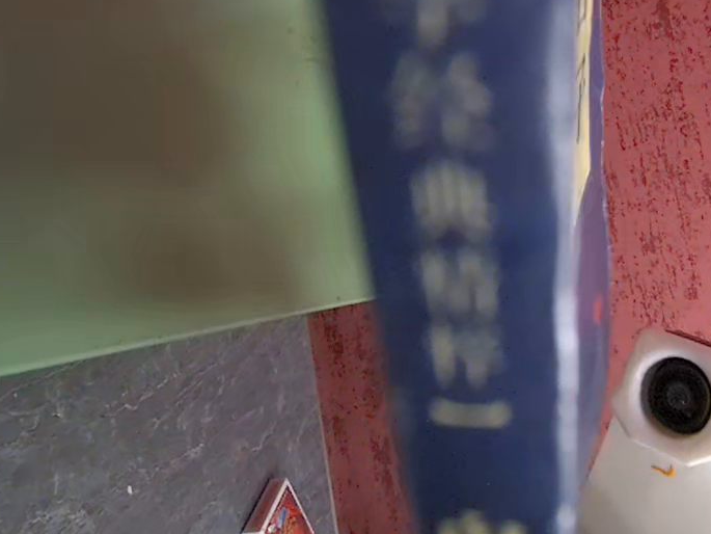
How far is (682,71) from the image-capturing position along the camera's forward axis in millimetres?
691

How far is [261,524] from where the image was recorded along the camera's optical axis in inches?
26.72

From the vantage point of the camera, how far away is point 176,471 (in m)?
0.61

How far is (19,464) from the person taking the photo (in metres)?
0.50

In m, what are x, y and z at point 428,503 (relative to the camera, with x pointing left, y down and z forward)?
(-0.006, 0.015, 0.051)

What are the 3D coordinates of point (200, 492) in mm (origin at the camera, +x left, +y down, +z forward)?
(116, 170, 634)

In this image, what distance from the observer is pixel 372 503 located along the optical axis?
87.0cm

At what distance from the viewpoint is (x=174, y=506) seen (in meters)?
0.61

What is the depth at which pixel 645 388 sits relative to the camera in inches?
7.94

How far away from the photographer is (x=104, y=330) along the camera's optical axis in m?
0.18

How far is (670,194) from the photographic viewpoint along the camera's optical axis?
0.70 m

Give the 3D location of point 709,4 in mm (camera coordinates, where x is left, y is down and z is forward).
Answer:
(-380, -263, 674)
